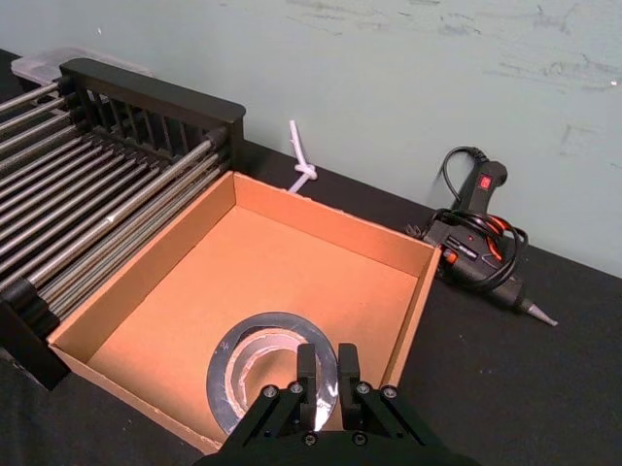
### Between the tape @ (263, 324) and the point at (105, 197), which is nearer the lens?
The tape @ (263, 324)

